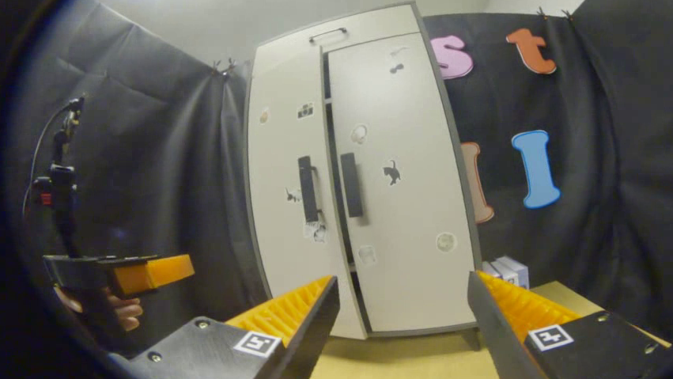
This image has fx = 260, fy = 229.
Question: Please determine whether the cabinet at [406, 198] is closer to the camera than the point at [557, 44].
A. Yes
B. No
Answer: A. Yes

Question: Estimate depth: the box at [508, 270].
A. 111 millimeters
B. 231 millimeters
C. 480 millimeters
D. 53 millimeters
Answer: C. 480 millimeters

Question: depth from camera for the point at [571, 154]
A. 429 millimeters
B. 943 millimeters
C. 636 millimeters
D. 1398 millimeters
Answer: C. 636 millimeters

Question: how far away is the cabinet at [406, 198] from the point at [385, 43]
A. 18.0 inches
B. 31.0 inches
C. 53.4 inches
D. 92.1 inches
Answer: A. 18.0 inches

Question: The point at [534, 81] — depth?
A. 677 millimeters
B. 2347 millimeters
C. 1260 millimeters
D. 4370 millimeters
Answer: A. 677 millimeters

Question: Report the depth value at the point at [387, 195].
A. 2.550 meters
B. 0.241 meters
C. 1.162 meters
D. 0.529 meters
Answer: D. 0.529 meters

